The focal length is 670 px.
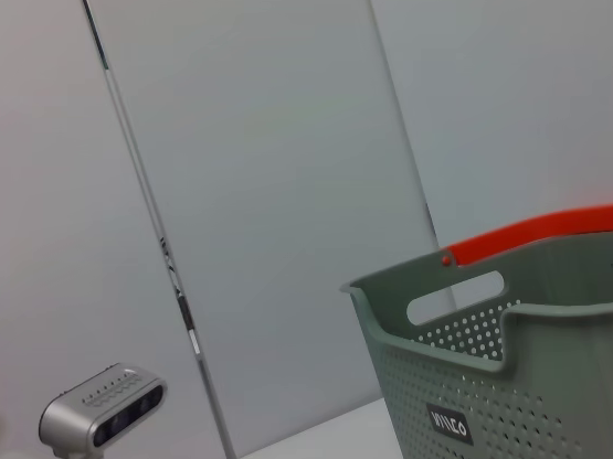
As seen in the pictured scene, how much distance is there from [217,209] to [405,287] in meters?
0.33

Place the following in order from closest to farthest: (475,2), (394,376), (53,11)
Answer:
(394,376) → (475,2) → (53,11)

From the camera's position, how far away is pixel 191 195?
87.5 centimetres

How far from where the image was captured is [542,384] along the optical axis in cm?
35.2

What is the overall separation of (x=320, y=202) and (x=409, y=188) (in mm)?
134

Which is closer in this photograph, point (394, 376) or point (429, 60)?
point (394, 376)

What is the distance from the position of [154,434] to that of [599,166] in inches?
24.04

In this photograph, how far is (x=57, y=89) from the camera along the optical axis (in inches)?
32.91

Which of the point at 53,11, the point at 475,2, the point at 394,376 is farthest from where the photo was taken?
the point at 53,11

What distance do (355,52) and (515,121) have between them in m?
0.29

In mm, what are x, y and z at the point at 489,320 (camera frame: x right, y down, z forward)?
(184, 92, 670)

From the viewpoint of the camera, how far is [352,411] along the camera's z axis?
920 mm

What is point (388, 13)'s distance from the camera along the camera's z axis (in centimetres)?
90.6

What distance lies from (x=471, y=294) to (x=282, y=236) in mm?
287

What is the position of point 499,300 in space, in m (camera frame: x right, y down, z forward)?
(0.196, 0.072, 0.678)

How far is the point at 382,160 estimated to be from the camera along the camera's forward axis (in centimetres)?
94.7

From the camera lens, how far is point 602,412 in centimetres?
32.1

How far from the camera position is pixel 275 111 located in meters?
0.91

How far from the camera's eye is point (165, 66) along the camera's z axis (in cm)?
87.1

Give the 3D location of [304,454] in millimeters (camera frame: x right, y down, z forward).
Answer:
(-2, 273, 821)

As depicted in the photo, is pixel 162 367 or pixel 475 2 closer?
pixel 475 2

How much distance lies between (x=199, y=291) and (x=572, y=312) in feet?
2.04

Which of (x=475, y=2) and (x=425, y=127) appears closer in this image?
(x=475, y=2)
